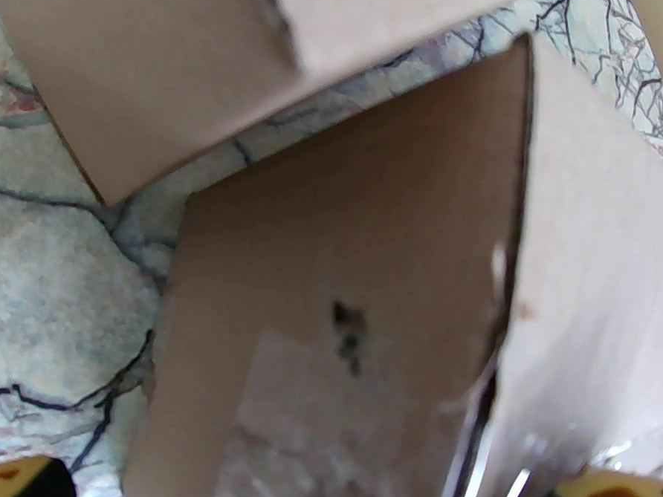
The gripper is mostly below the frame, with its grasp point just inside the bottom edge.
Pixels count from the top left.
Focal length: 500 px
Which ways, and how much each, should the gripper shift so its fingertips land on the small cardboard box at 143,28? 0.6 inches left, 3.2 inches up and 0.3 inches forward from the fingertips.
